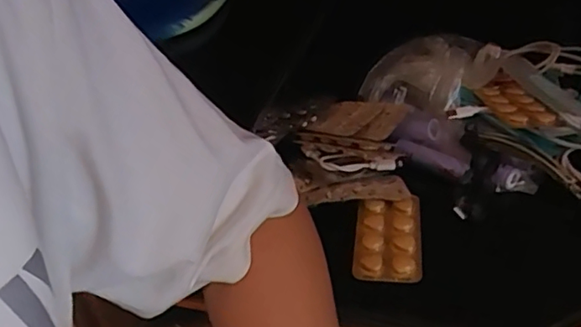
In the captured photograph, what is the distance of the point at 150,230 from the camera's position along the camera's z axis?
0.275 meters

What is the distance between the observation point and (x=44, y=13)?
225 millimetres

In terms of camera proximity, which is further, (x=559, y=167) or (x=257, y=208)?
(x=559, y=167)

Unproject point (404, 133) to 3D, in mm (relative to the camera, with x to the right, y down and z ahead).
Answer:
(97, -25, 481)

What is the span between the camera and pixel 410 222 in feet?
1.373

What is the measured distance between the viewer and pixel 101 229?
0.267 m

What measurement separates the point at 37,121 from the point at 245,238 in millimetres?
126

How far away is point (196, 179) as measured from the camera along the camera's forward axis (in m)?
0.284

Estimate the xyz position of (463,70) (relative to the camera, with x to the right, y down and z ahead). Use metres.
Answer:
(0.149, -0.081, 0.489)

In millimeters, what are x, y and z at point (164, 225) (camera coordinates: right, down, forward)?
(-62, 31, 278)

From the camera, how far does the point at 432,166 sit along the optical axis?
0.459 meters

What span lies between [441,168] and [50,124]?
31.3cm

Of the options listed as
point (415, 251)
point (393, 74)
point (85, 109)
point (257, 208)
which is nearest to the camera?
point (85, 109)

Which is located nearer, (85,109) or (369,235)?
(85,109)

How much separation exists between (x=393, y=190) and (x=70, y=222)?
10.01 inches

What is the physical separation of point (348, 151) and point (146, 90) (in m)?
0.232

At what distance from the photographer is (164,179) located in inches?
10.79

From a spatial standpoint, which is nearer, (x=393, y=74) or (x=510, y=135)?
(x=510, y=135)

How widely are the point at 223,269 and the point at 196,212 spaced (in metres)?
0.041

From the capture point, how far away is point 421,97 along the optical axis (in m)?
0.506

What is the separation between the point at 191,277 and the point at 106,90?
0.110m

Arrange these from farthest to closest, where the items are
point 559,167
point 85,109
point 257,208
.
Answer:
point 559,167, point 257,208, point 85,109

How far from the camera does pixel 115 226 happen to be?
267mm
